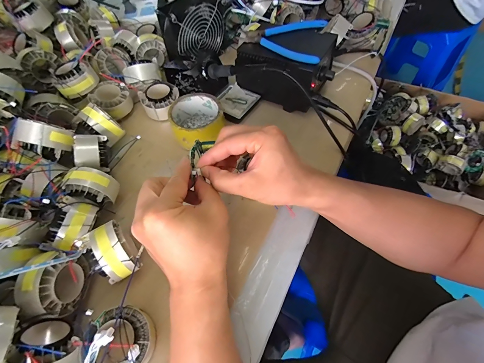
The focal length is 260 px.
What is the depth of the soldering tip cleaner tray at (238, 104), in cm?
46.0
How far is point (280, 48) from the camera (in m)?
0.42
